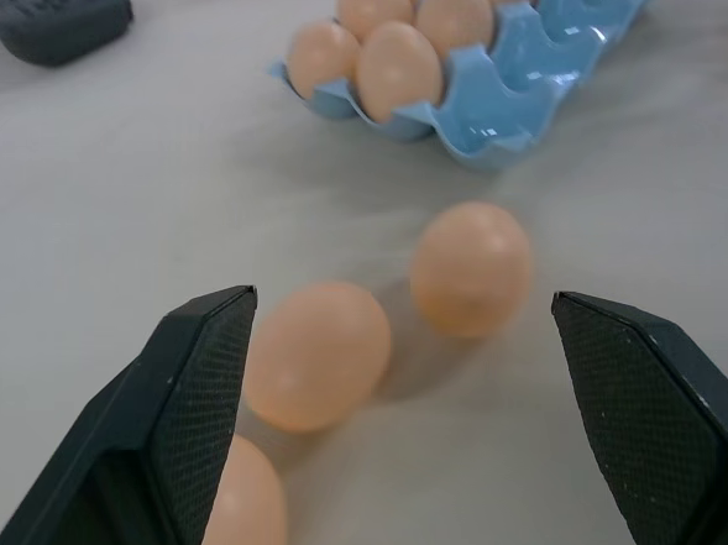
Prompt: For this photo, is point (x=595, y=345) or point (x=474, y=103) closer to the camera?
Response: point (x=595, y=345)

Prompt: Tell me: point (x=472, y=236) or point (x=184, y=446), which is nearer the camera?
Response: point (x=184, y=446)

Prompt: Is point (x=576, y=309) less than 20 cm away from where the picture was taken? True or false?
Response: true

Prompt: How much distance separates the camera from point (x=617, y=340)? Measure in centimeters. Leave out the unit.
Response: 7.8

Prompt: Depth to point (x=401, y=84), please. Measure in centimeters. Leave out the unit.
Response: 22.8

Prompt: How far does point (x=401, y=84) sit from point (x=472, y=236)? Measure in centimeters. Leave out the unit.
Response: 11.1

